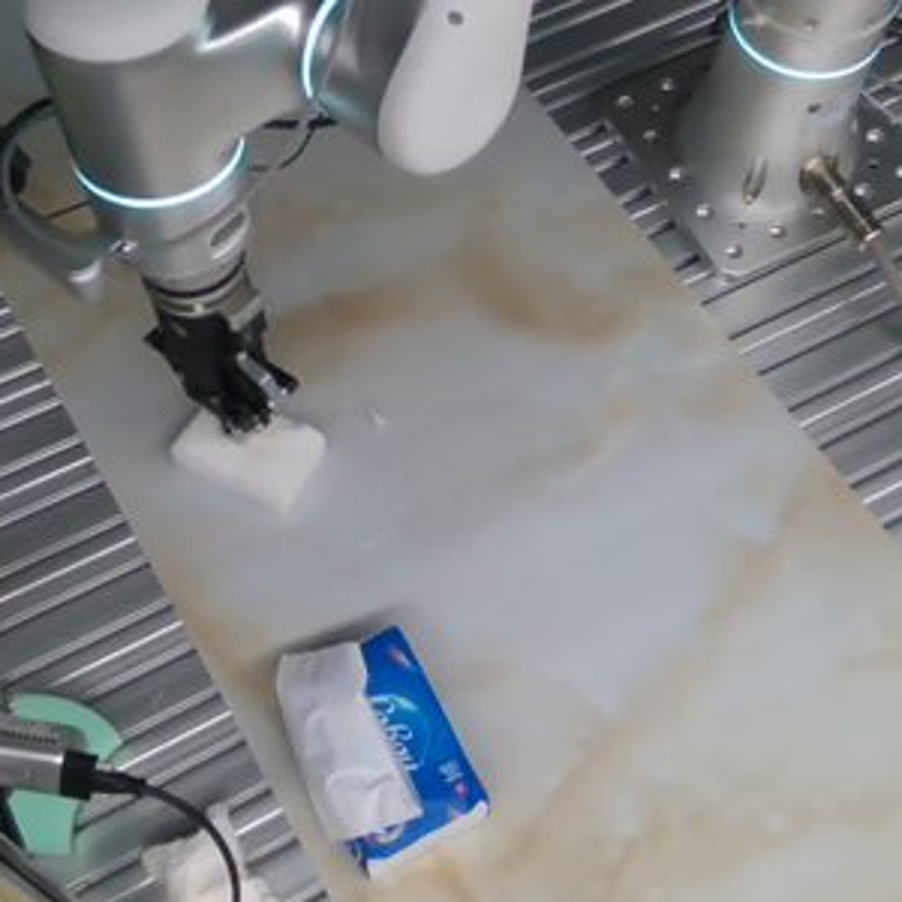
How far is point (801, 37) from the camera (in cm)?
104.7
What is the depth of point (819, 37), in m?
1.042
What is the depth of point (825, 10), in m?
1.018
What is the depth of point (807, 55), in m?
1.061
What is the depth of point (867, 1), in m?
1.013
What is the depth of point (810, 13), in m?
1.024
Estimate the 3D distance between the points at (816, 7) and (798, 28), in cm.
2.6
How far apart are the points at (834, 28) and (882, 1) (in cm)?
3.8
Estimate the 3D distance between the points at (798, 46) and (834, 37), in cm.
2.8
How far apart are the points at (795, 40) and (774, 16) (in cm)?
2.5
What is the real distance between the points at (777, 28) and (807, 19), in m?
0.028
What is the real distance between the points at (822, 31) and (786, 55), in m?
0.038
